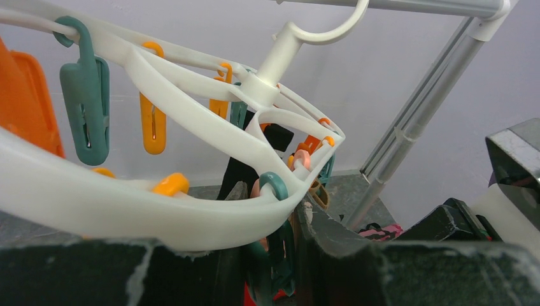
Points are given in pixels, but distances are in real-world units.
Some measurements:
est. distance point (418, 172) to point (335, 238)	771 millimeters
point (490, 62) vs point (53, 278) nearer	point (53, 278)
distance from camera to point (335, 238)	76 millimeters
